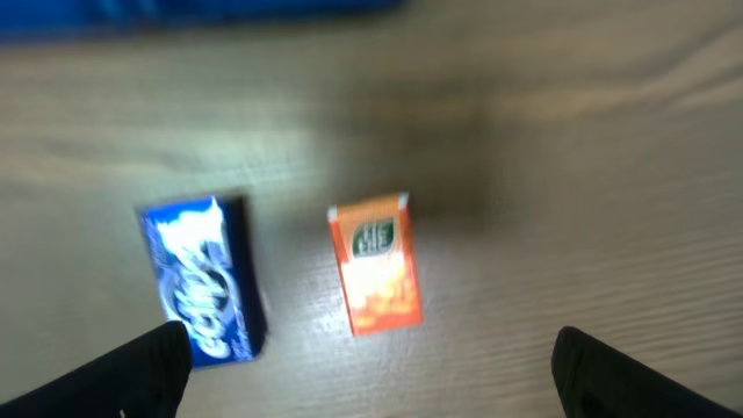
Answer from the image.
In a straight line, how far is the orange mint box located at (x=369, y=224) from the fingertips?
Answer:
3.6in
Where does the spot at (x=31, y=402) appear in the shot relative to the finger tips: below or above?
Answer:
below
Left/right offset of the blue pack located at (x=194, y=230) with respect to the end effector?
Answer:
left: 3.3in
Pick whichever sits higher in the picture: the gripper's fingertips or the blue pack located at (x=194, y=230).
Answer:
the blue pack located at (x=194, y=230)
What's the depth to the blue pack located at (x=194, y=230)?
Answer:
6.9in
